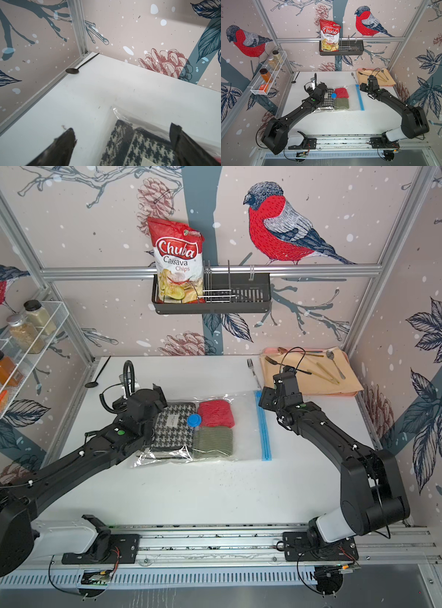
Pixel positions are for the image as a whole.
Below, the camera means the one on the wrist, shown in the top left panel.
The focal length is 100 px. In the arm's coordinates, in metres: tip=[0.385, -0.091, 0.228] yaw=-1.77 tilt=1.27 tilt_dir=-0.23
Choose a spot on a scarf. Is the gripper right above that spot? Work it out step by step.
Scarf: at (135, 145)
Spot straight below the gripper: (113, 161)
Error right in the picture ≈ 0.051 m
Error up in the picture ≈ 0.030 m
Picture right, in the arm's axes = (cos(yaw), sin(yaw)) = (cos(-1.77), sin(-1.77)) = (-0.198, -0.980)
Picture up, in the arm's axes = (-sin(yaw), cos(yaw)) = (0.980, -0.198)
Move = error right × picture right + error up × picture up = 0.051 × (-0.198, -0.980) + 0.030 × (0.980, -0.198) = (0.019, -0.056) m
New position = tip + move = (0.385, -0.091) + (0.019, -0.056) = (0.404, -0.147) m
Distance to move = √(0.019² + (-0.056)²) = 0.059 m
Lined up (within 0.02 m)? 0.059 ≥ 0.02, so no
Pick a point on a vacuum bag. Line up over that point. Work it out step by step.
Vacuum bag: at (119, 112)
Spot straight below the gripper: (113, 161)
Error right in the picture ≈ 0.016 m
Error up in the picture ≈ 0.127 m
Picture right, in the arm's axes = (cos(yaw), sin(yaw)) = (cos(-1.77), sin(-1.77)) = (-0.198, -0.980)
Picture up, in the arm's axes = (-sin(yaw), cos(yaw)) = (0.980, -0.198)
Move = error right × picture right + error up × picture up = 0.016 × (-0.198, -0.980) + 0.127 × (0.980, -0.198) = (0.121, -0.041) m
New position = tip + move = (0.385, -0.091) + (0.121, -0.041) = (0.506, -0.132) m
Distance to move = √(0.121² + (-0.041)²) = 0.128 m
Already lined up (within 0.02 m)? 0.128 ≥ 0.02, so no
